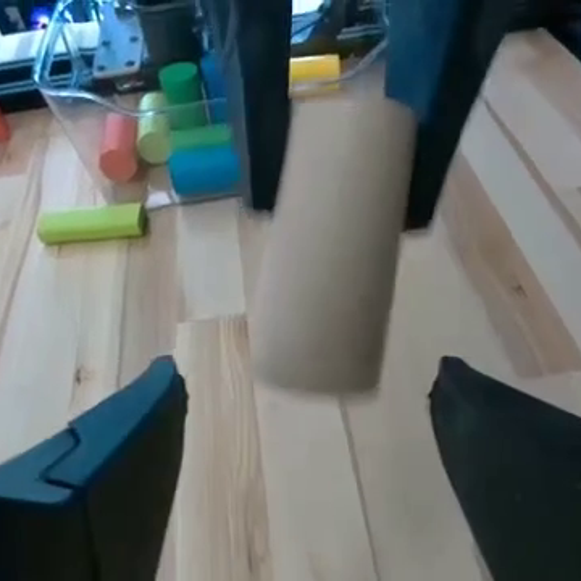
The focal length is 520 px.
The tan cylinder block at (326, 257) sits 2.7 cm from the gripper's fingertips.
